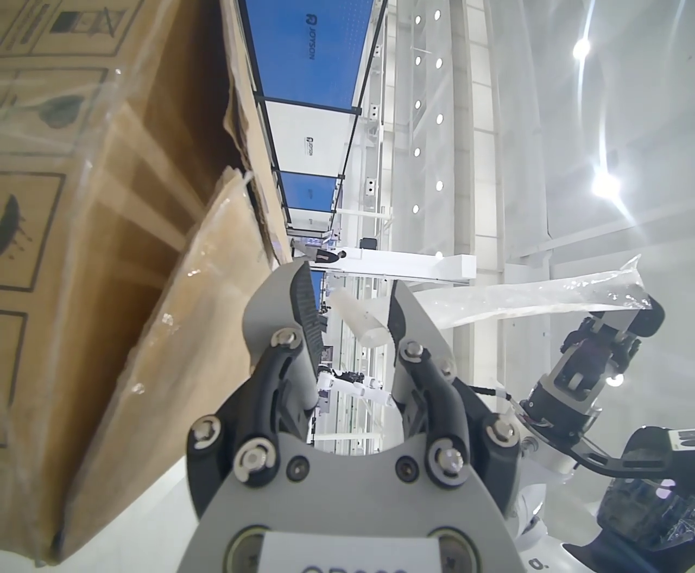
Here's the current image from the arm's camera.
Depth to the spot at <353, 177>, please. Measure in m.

5.921 m

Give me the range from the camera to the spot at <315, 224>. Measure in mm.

5440 mm

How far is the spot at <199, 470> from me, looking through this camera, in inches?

2.4 in

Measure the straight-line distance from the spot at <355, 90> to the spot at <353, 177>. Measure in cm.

352.9 cm

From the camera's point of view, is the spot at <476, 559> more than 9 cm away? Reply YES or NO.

NO

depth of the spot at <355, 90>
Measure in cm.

244.4 cm

